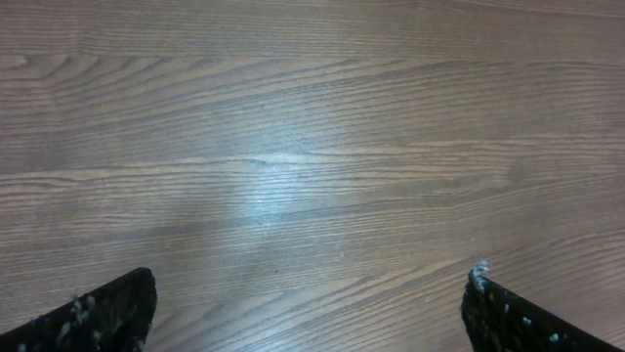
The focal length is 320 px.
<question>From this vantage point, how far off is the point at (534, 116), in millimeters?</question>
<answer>The depth is 496 mm.</answer>
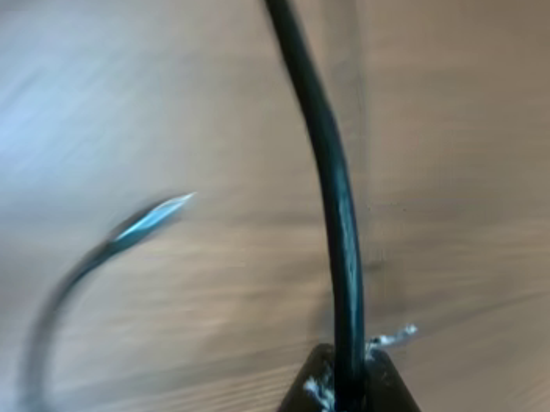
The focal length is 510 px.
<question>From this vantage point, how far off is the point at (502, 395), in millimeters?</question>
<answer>The depth is 451 mm.</answer>
